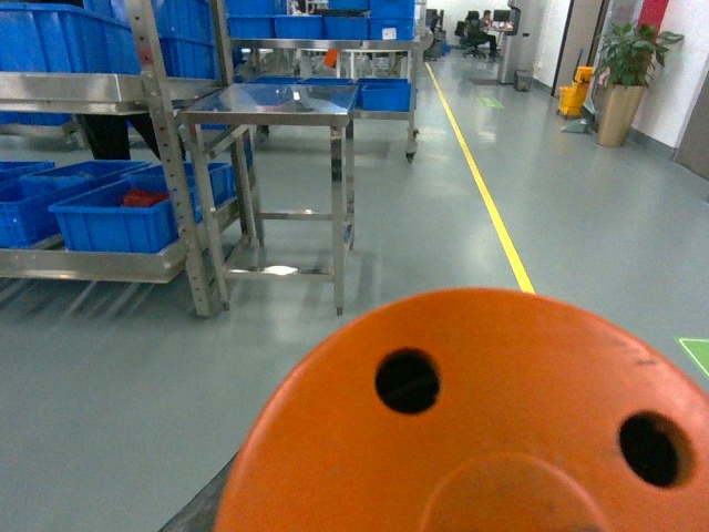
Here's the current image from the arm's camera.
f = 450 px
Input: Calculate the distance from the spot at column 409, row 335 to the spot at column 337, row 201. Measure in meters. Roughly is fine.
Output: approximately 1.50 m
Input: What's the distance to the spot at column 591, row 391 from the camera position? Measure in meters. Roughly is fine.
Output: approximately 0.07 m
Input: What's the distance from my viewpoint to the orange cap at pixel column 486, row 442? Measure in meters. Roughly is fine.
Output: approximately 0.07 m
Input: Give the depth of the spot at column 119, row 109 relative to the camera. Measure in meters. Roughly is fine.
Output: approximately 1.23 m
Input: the spot at column 409, row 335 vs the spot at column 189, row 92, which is further away
Output: the spot at column 189, row 92
Input: how far between the orange cap at pixel column 486, row 442 and the spot at column 599, row 341
Measure in meters. Roughly is fine.
Output: approximately 0.03 m
Input: Which is the more distant of the spot at column 337, row 201 and the spot at column 599, row 341?
Output: the spot at column 337, row 201
Input: How far is the spot at column 556, row 372 from me, looking through this camera? Measure in meters. Roughly is fine.
Output: approximately 0.07 m
